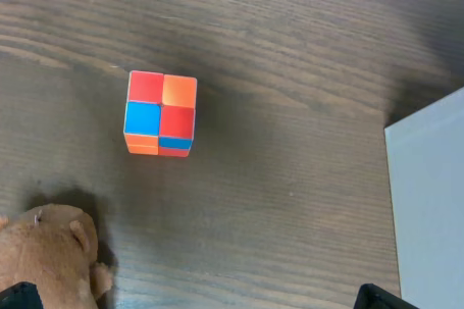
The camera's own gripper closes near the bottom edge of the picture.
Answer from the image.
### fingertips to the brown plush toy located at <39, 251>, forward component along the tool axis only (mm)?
81 mm more.

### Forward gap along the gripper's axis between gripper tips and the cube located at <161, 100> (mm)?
Around 171 mm forward.

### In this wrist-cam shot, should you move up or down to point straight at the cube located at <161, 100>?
Shift up, then it points at the cube located at <161, 100>.

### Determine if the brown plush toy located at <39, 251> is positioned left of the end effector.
Yes

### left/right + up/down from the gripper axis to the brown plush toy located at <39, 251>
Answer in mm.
The sideways and vertical offset from the gripper's axis to the brown plush toy located at <39, 251> is 87 mm left and 45 mm down.

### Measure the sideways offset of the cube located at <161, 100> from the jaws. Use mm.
My estimate is 22 mm left.

